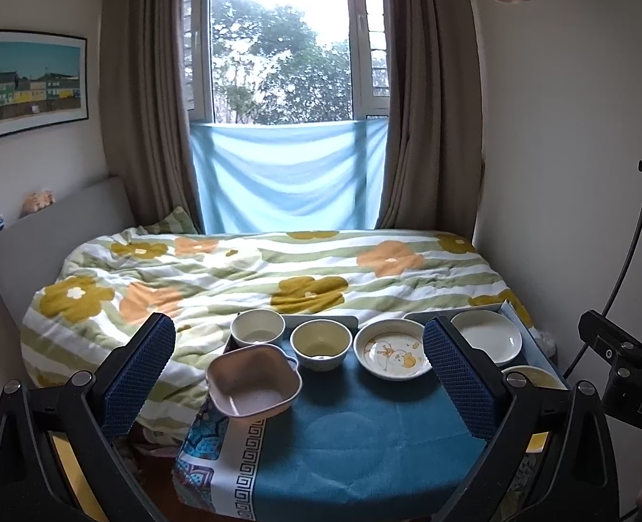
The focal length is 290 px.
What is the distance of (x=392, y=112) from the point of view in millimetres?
1260

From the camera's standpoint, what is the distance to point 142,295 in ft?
2.95

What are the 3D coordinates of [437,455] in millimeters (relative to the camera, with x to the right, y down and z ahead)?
(176, 290, 338)

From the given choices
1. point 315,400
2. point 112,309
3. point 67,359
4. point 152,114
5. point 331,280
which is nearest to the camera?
point 315,400

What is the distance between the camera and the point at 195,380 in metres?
0.59

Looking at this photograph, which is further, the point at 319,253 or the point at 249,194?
the point at 249,194

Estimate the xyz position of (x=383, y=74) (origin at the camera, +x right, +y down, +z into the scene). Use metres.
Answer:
(0.357, -0.991, 1.329)

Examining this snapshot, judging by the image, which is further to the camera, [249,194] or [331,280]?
[249,194]

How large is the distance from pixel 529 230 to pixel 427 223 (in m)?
0.62

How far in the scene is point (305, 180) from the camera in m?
1.53

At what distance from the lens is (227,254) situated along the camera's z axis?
1251mm

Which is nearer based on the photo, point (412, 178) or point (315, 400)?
point (315, 400)

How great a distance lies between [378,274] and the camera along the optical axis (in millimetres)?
1134

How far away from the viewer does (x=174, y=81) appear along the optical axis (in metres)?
1.23

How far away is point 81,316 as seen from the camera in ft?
2.15

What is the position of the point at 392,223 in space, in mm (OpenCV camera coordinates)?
(373, -191, 1488)

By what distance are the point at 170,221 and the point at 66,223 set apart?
25.48 inches

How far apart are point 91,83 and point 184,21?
69.0 cm

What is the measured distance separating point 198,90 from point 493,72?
1.56 meters

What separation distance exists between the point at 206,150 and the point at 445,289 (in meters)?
1.38

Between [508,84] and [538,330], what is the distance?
944 millimetres

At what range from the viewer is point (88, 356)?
0.60 m

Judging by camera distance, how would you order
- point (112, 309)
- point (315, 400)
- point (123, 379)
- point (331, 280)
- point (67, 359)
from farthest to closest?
point (331, 280), point (112, 309), point (67, 359), point (315, 400), point (123, 379)
